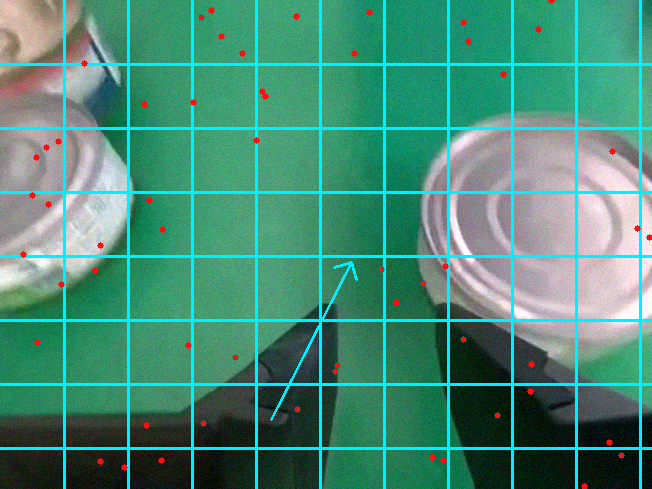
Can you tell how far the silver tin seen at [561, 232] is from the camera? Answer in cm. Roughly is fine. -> That's 13cm.
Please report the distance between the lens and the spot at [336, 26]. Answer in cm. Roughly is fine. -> 26cm, roughly.
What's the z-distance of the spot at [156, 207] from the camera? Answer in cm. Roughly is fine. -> Somewhere near 20cm.
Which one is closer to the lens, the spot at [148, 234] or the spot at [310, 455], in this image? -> The spot at [310, 455] is nearer.
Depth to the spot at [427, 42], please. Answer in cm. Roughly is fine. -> Roughly 24cm from the viewpoint.
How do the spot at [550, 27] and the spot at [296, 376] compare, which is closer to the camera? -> Should be the spot at [296, 376].
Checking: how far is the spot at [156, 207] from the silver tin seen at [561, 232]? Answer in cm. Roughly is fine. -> Straight line: 16cm.
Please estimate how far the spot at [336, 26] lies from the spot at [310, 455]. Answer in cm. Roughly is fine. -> Roughly 24cm in a straight line.
